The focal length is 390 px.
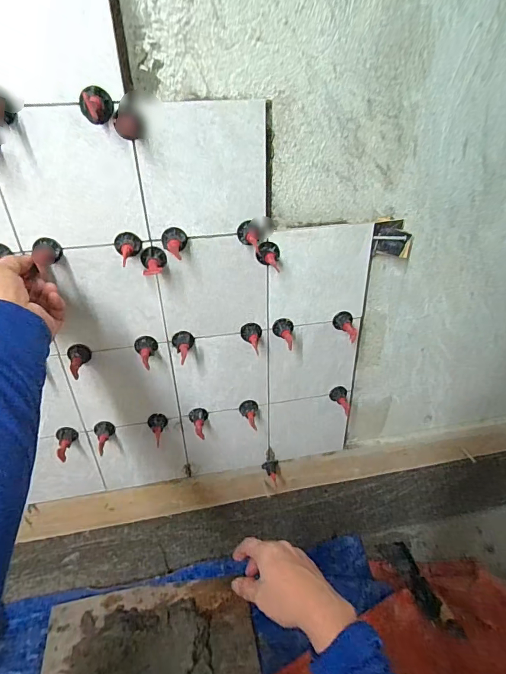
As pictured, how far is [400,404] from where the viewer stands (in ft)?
2.557

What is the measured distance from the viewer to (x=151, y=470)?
2.355 feet

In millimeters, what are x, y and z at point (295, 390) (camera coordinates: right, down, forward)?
(73, 91, 674)

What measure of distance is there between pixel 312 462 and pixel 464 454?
352 millimetres

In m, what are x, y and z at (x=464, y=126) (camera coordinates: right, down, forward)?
(0.278, -0.277, 0.519)

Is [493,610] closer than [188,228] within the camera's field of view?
No

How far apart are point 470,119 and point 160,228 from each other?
0.426m

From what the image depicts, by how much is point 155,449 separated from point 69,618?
1.692 ft

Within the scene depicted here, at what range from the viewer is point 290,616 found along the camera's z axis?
1.384 feet

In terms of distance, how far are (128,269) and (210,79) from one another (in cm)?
24.1

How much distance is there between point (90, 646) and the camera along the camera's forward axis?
0.794 m

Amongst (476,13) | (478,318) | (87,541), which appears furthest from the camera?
(87,541)

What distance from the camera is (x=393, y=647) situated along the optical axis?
820 millimetres

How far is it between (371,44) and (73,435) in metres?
0.674

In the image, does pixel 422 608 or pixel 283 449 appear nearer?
pixel 283 449

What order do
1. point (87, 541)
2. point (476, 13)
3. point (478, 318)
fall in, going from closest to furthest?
point (476, 13) → point (478, 318) → point (87, 541)

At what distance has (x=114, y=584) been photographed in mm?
904

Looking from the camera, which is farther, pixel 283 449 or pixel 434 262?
pixel 283 449

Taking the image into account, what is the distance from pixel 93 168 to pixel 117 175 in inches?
0.98

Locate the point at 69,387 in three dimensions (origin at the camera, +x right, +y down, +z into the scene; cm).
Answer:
(-27.5, 7.6, 59.1)

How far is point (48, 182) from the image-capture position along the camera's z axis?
442 mm

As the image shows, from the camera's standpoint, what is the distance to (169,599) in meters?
0.904

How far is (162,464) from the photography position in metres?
0.716
